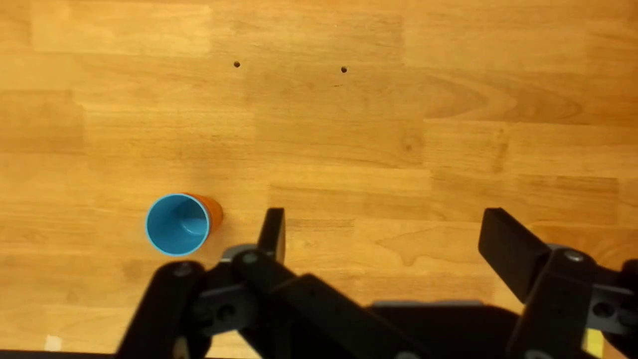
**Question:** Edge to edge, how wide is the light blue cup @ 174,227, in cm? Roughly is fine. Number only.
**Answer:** 9

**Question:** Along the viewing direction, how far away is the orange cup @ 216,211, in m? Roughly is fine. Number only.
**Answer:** 0.52

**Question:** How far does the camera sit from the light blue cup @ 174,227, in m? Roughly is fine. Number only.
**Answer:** 0.53

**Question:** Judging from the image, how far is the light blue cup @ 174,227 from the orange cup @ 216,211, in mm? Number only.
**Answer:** 71

